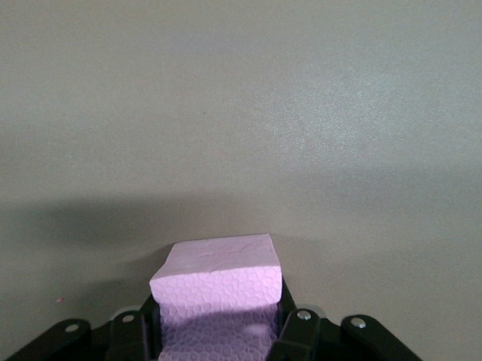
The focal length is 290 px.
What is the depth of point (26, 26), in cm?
18.0
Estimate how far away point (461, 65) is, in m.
0.19
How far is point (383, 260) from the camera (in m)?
0.20
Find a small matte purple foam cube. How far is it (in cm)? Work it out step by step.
Pixel: (216, 287)
Edges: (154, 297), (279, 297)
Span in pixels = 279 - 154 = 125 px
Physical span ≈ 5.5 cm
Distance = focal length * physical span / span in pixels = 290 * 5.5 / 125 = 12.8 cm
